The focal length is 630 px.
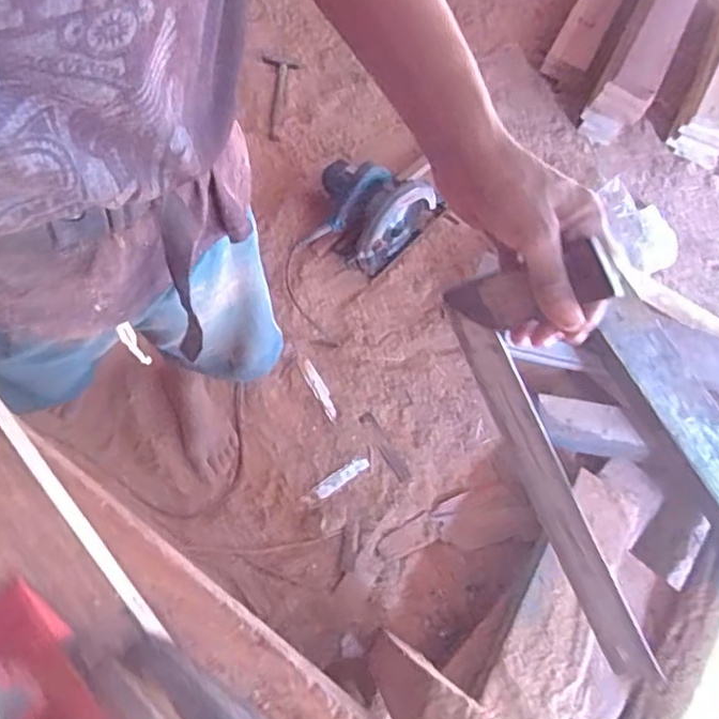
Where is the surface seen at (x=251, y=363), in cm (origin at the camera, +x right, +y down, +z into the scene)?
(-15.9, -0.3, 88.9)

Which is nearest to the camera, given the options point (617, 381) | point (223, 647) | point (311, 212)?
point (223, 647)

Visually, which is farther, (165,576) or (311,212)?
(311,212)

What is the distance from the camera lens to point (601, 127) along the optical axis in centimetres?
145.2

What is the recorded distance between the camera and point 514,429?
488 mm

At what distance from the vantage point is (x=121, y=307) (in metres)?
0.463

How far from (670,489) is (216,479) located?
787 mm

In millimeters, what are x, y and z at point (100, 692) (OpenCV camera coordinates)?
(-125, 152, 313)

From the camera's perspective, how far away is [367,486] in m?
1.218

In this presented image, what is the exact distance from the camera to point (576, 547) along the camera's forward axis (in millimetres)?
489

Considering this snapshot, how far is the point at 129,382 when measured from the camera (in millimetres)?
1215

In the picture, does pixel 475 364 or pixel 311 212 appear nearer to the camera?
pixel 475 364

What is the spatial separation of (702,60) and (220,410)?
137.9 cm

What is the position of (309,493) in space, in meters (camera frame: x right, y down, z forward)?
(-0.105, 0.232, 1.213)

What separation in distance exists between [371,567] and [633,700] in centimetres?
39.6

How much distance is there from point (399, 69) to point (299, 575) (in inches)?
36.87

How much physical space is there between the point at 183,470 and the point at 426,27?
999mm

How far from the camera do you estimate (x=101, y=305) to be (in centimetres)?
43.3

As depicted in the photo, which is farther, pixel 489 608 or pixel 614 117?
pixel 614 117

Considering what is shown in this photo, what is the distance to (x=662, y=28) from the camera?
1.408m

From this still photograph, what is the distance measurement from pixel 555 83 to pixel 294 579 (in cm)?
127.0

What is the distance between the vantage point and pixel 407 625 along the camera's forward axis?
112.6cm

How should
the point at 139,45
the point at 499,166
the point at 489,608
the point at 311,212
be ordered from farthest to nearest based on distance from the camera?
1. the point at 311,212
2. the point at 489,608
3. the point at 499,166
4. the point at 139,45
